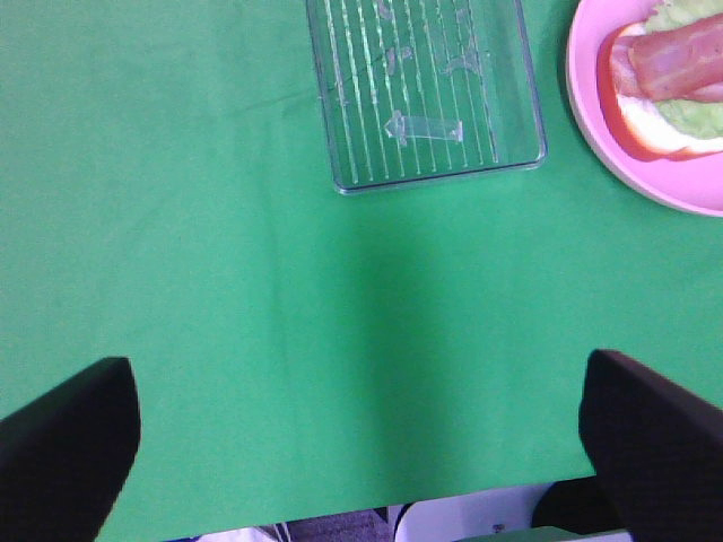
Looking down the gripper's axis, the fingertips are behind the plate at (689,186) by 26.9 centimetres.
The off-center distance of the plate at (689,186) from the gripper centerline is 23.0 centimetres right.
